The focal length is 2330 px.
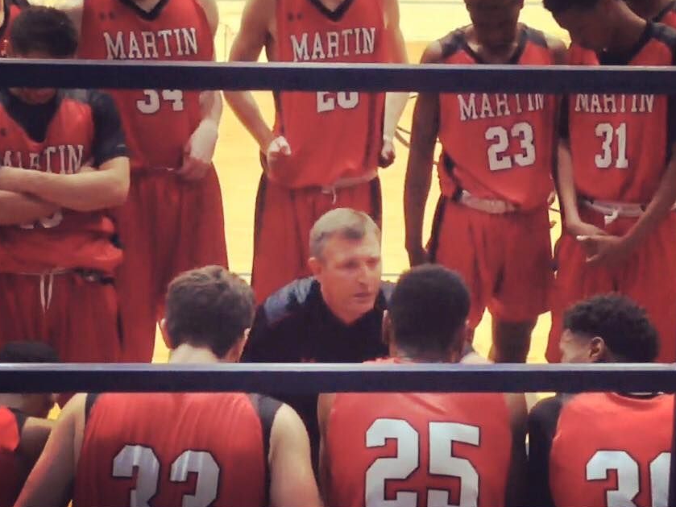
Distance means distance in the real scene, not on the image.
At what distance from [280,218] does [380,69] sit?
13.9 ft

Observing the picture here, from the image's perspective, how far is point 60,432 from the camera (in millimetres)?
4256

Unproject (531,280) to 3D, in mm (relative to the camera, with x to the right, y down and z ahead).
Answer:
(552, 76, 6651)

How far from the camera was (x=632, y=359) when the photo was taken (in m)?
4.99

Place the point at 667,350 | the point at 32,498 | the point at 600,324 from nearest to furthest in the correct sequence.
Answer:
the point at 32,498, the point at 600,324, the point at 667,350

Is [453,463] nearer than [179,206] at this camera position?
Yes

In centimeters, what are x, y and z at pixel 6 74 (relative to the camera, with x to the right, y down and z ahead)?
(-37, -20, 259)

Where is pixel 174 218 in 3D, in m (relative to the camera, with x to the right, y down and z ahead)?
(-0.47, -0.10, 6.74)

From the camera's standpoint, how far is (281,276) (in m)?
6.97

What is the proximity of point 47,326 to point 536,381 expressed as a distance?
349 cm

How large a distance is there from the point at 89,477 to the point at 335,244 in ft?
5.75

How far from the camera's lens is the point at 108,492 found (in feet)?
13.9

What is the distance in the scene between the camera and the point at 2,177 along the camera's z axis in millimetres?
5741

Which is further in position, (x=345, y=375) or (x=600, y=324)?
(x=600, y=324)

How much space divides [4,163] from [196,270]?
3.23 ft

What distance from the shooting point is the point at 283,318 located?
18.7 ft

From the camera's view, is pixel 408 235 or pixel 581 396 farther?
pixel 408 235

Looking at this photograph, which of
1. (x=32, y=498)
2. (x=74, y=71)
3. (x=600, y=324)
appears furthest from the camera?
(x=600, y=324)

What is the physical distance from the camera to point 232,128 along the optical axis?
15.1 meters

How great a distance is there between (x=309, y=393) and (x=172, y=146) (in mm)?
3836

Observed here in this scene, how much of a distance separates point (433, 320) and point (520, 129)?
6.06ft

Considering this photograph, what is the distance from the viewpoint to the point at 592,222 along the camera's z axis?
252 inches

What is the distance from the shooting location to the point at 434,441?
4343mm
